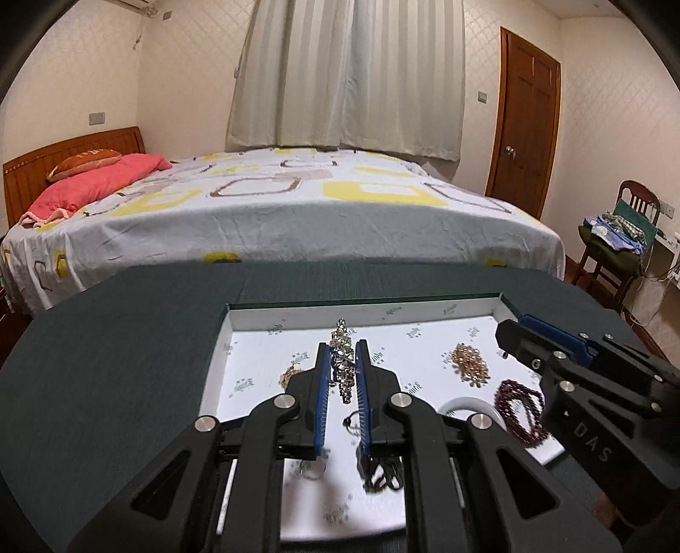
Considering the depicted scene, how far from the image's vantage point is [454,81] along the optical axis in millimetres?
1306

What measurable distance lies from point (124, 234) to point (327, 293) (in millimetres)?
472

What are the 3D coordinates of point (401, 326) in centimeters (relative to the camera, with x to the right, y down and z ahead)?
(6.5, 4.4, 28.0)

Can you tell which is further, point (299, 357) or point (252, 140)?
point (252, 140)

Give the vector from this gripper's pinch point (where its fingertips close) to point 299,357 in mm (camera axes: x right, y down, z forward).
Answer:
(-40, 32, 106)

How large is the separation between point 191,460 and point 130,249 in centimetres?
56.9

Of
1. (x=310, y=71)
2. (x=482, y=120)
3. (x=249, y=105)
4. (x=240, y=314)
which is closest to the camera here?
(x=240, y=314)

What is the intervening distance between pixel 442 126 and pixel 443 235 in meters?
1.551

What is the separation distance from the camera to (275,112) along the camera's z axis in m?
1.403

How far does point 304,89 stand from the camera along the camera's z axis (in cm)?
130.6

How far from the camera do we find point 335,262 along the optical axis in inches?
17.46

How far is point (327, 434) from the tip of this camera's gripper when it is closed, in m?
0.088

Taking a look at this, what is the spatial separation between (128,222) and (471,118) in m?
2.149

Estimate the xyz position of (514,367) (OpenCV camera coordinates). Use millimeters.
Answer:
(186, 88, 228)

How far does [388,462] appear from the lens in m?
0.152

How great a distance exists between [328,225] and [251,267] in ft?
0.498

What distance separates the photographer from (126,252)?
16.28 inches

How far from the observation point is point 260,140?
1492 mm

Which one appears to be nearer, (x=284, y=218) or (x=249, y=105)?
(x=284, y=218)

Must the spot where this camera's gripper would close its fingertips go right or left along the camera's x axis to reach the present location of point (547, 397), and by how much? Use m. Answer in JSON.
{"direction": "right", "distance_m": 0.078}

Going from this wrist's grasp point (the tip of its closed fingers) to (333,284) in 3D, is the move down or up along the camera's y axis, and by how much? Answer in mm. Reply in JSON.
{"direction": "up", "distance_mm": 36}

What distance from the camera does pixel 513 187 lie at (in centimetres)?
180.1

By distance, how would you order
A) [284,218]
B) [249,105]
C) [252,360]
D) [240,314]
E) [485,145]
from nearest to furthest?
[252,360]
[240,314]
[284,218]
[249,105]
[485,145]

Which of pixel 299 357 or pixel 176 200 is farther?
pixel 176 200

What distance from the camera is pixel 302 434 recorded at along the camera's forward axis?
0.065m

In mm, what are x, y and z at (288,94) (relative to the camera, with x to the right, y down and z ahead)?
(-347, -1220, 1303)

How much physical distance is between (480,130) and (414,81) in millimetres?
672
